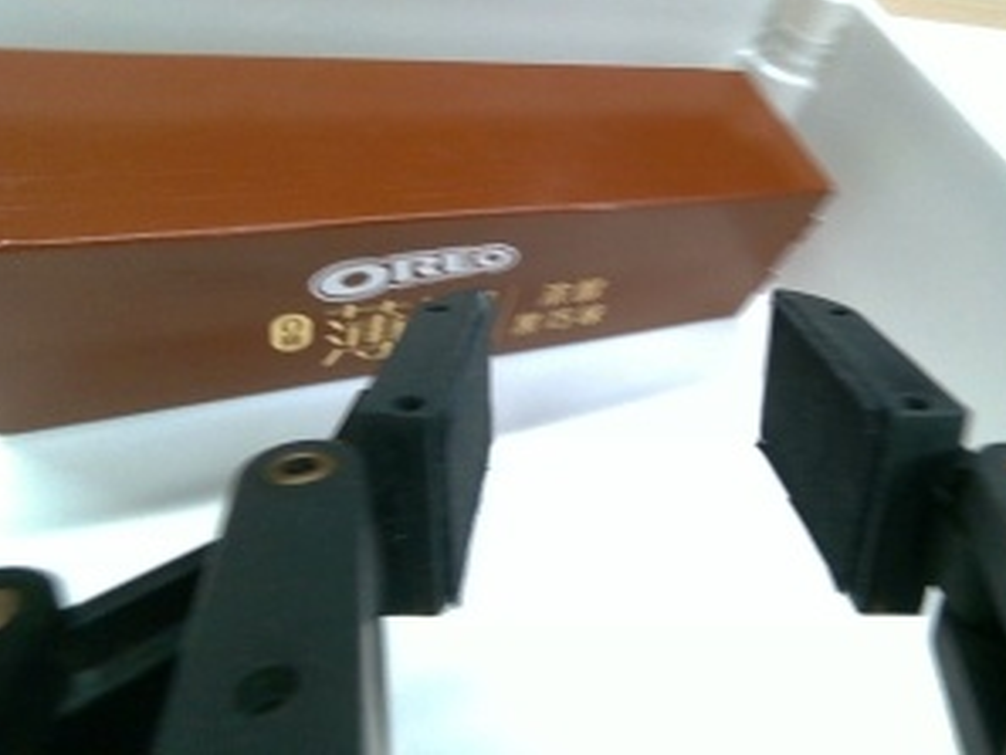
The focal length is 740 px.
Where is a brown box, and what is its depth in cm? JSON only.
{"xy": [177, 225], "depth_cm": 11.8}
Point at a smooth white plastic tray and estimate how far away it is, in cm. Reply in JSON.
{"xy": [655, 634], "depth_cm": 15.9}
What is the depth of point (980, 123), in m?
0.174
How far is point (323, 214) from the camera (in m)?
0.129
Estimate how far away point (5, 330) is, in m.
0.120
